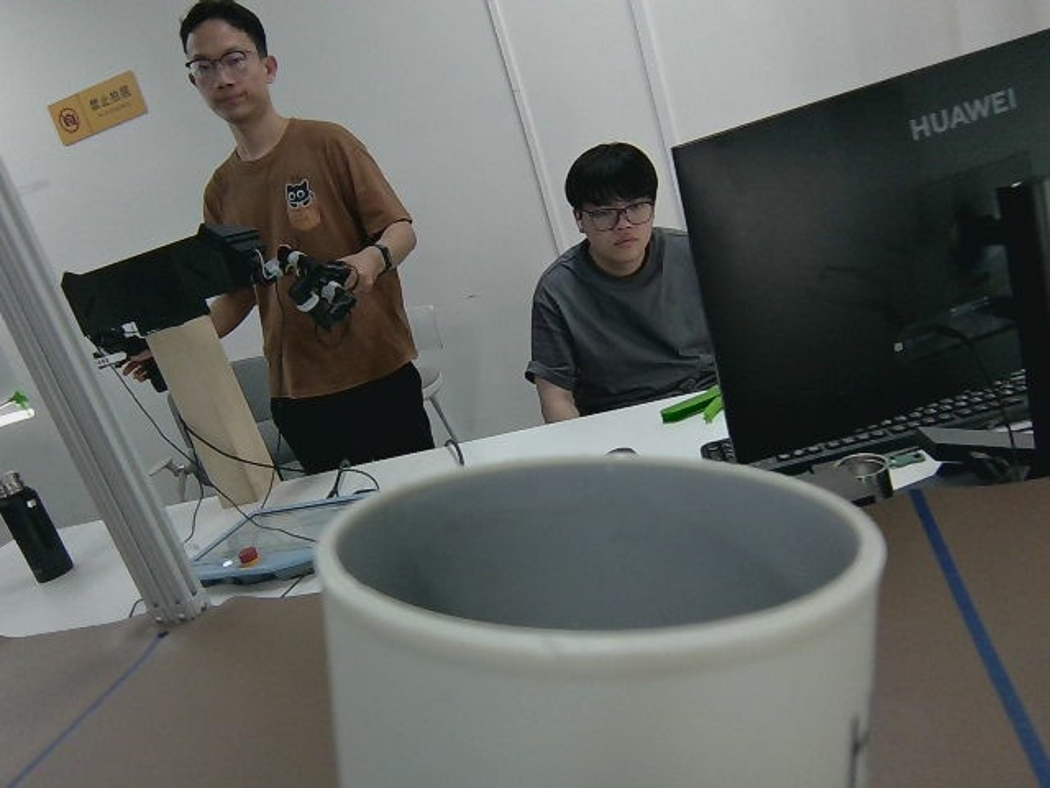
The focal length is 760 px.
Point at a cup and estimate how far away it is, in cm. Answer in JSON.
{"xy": [611, 623], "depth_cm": 15.6}
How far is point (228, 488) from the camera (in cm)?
159.5
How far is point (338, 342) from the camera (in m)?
1.89
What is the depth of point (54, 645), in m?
0.94
